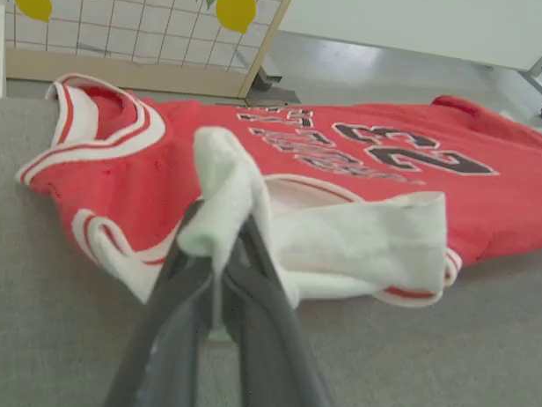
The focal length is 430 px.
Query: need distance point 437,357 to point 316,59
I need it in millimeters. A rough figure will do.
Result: 1101
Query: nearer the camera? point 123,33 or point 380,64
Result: point 123,33
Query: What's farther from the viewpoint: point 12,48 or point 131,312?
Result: point 12,48
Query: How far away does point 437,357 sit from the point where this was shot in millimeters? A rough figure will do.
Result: 222
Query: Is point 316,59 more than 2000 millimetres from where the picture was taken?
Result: nope
